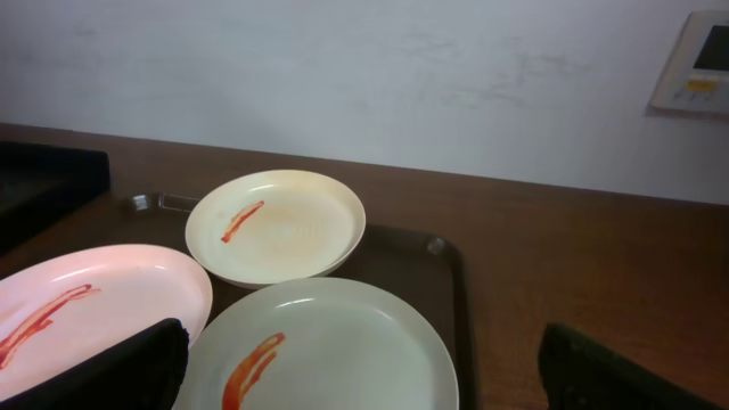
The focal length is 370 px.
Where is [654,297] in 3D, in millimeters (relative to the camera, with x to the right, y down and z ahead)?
(300, 97, 374)

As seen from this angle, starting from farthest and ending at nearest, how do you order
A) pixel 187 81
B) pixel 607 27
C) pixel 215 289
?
pixel 187 81, pixel 607 27, pixel 215 289

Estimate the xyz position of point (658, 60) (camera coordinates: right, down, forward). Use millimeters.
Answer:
(406, -195, 499)

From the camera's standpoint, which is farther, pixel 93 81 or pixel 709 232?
pixel 93 81

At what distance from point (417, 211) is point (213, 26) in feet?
1.367

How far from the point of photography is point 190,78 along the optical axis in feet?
1.983

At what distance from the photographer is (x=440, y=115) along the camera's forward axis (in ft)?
1.896

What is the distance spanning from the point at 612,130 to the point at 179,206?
622 millimetres

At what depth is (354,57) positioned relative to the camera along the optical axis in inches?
21.83

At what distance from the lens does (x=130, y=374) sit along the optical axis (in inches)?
2.88

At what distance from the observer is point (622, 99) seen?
0.529 meters

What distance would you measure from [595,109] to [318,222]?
1.444 feet

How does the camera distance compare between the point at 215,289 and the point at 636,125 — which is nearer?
the point at 215,289

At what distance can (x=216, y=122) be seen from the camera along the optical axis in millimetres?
636

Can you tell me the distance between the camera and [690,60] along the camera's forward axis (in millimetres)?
492

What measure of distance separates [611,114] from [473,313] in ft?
1.346

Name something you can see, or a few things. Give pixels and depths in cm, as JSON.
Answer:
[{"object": "back plate", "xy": [277, 226], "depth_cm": 42.4}]

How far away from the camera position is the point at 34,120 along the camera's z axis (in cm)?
68.5
